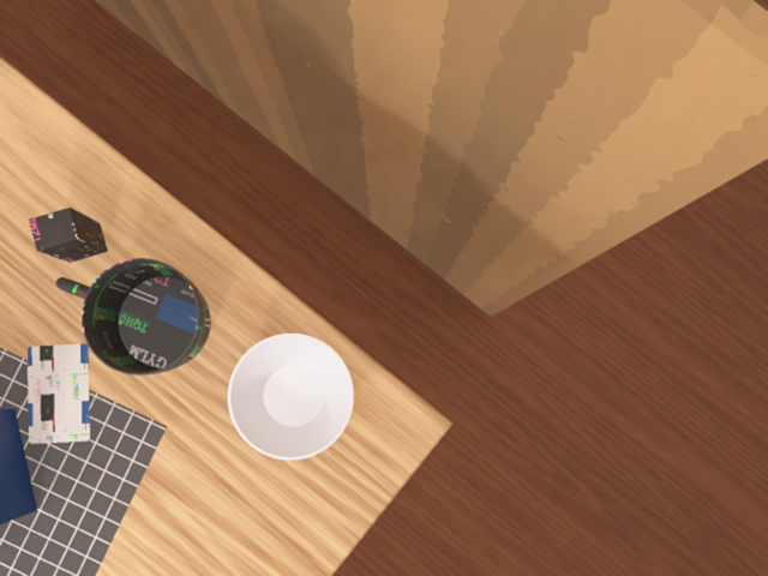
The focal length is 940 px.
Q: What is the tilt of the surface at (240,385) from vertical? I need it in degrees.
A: Approx. 40°
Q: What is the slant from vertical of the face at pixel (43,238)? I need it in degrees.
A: Approx. 90°
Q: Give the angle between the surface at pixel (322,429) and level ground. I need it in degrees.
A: Approx. 49°
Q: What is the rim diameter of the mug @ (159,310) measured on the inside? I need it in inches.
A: Approx. 3.6 inches
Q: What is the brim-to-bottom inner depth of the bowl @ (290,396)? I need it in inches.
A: Approx. 1.1 inches
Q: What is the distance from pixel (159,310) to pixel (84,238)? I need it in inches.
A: Approx. 3.8 inches
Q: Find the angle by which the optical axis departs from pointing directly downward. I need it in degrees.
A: Approx. 5°
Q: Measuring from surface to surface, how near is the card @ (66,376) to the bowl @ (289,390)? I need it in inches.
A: Approx. 5.2 inches
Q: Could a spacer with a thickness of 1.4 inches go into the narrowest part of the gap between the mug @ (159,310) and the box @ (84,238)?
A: No
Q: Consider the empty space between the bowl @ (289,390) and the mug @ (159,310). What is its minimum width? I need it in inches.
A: Approx. 1.4 inches
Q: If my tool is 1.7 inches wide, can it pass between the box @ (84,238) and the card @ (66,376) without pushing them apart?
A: Yes
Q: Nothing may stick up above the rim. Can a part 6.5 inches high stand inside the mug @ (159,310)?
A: No
